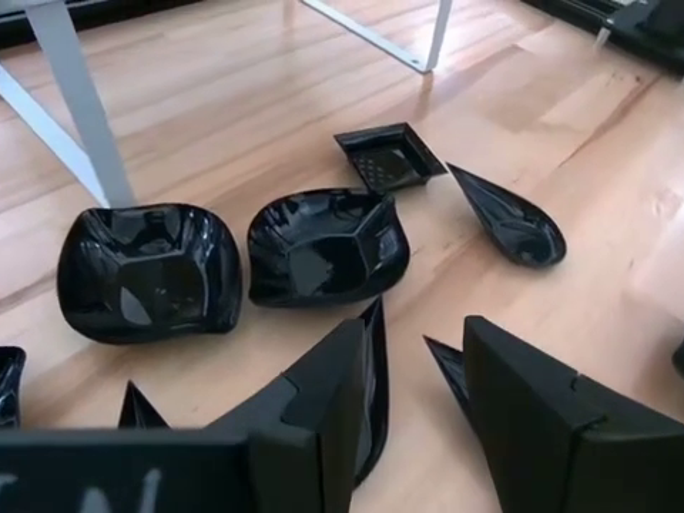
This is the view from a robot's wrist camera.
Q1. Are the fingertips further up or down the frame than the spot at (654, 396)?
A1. up

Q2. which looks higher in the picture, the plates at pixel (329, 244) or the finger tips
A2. the plates at pixel (329, 244)

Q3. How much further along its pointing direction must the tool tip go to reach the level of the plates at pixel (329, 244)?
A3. 16.6 cm

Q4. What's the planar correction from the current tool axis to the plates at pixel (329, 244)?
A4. left 3.8 cm; down 2.9 cm

